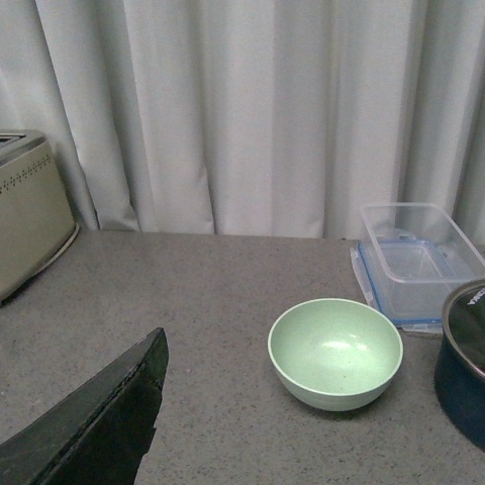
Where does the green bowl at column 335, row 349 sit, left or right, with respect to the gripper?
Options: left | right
right

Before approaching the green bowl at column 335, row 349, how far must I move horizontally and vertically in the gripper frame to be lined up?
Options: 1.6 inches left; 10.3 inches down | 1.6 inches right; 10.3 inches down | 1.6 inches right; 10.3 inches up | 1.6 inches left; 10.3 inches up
1.6 inches right; 10.3 inches down

